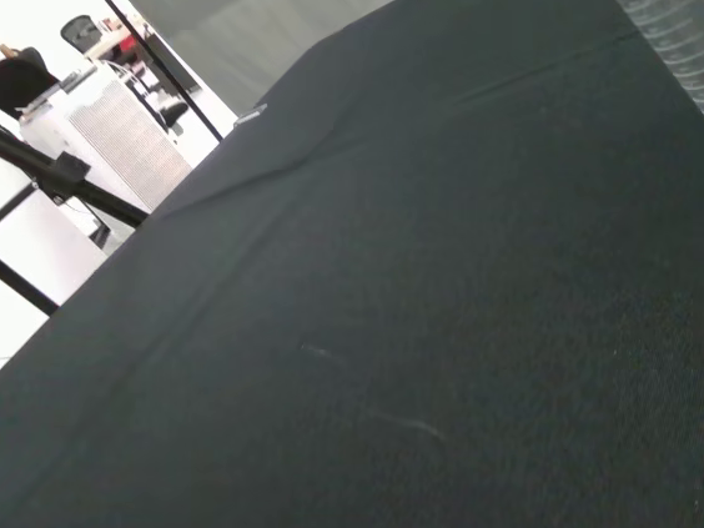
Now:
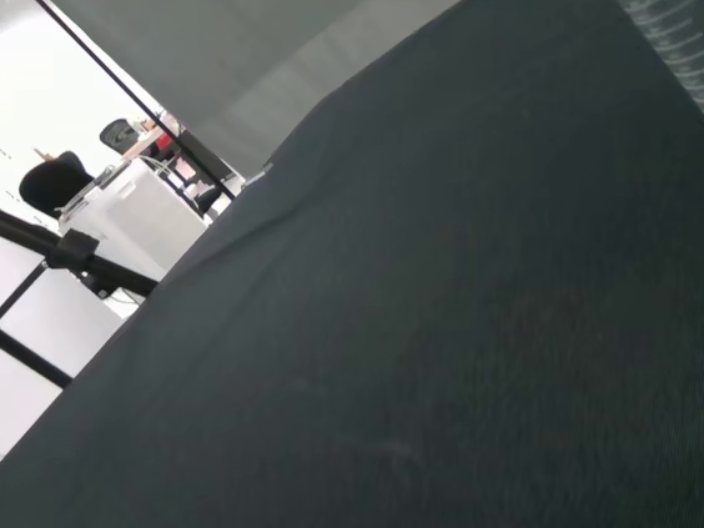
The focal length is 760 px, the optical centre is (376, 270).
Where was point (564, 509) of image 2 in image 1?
[581, 503]
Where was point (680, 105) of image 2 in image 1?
[696, 135]
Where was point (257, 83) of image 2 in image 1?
[239, 1]
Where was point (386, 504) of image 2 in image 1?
[414, 477]
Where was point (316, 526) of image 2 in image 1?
[345, 487]
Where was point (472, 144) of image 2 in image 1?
[487, 130]
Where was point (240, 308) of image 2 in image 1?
[245, 260]
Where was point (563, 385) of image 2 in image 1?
[580, 391]
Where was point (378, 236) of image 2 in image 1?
[392, 210]
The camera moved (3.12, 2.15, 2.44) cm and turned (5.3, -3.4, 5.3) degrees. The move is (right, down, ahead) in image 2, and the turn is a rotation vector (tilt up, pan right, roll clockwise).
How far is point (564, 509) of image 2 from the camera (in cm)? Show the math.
Same point in image 1: (581, 503)
Lens distortion: small
With the camera's turn undone = (581, 503) rotated by (-5.3, 3.4, -5.3) degrees = (663, 564)
Shift in x = 663 − 564 = 99 px
Pixels from centre = 663 − 376 = 287 px
Depth = (focal length × move right − pixels from centre × move ahead) / shift = (760 × 3.12 − 287 × 2.44) / 99 = (2371.2 − 700.28) / 99 = 1670.92 / 99 = 16.9 cm
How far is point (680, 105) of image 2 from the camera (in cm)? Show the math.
Same point in image 1: (696, 135)
Lens distortion: small
With the camera's turn undone = (696, 135) rotated by (-5.3, 3.4, -5.3) degrees = (735, 173)
Shift in y = 173 − 105 = 68 px
Pixels from centre = 173 − 270 = -97 px
Depth = (focal length × move down − pixels from centre × move ahead) / shift = (760 × 2.15 − (-97) × 2.44) / 68 = (1634 − (-236.68)) / 68 = 1870.68 / 68 = 27.5 cm
